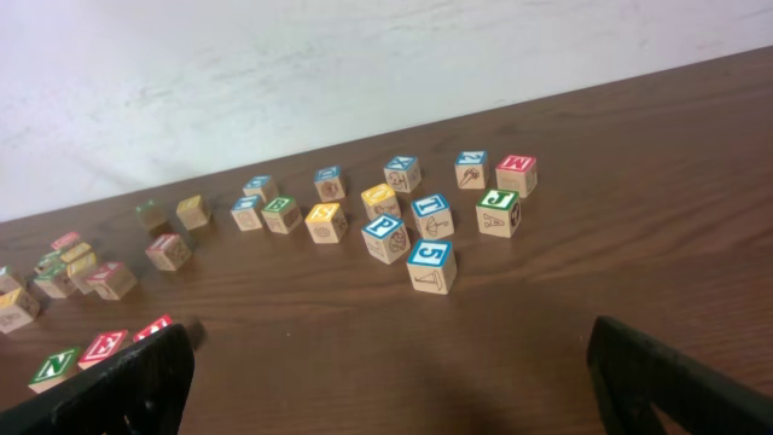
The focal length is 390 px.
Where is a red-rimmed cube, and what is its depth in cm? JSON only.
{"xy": [111, 342], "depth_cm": 31.9}
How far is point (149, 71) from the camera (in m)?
0.57
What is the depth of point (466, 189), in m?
0.43
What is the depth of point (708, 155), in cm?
37.0
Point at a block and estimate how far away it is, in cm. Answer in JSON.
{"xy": [384, 233], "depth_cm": 34.5}
